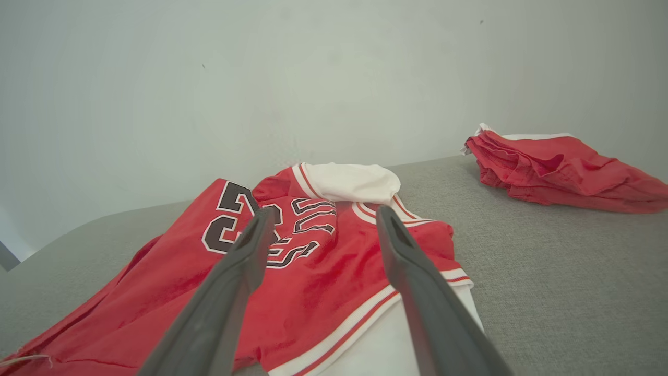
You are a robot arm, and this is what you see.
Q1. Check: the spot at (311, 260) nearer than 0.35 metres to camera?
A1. yes

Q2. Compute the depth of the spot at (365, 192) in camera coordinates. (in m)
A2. Around 0.309 metres.

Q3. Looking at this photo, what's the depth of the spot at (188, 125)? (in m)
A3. About 0.623 metres from the camera.

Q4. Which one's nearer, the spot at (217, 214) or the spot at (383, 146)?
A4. The spot at (217, 214) is closer.

